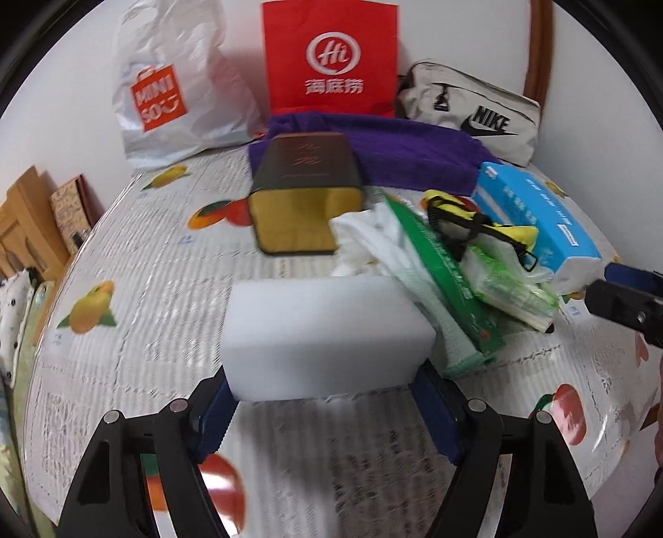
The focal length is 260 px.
A grasp on the white sponge block requires a jaw opening of about 50 mm.
A straight line from the white sponge block @ (295, 339) to the red paper bag @ (323, 77) would be 442 mm long.
From the camera's viewpoint, the closer of the red paper bag and the white sponge block is the white sponge block.
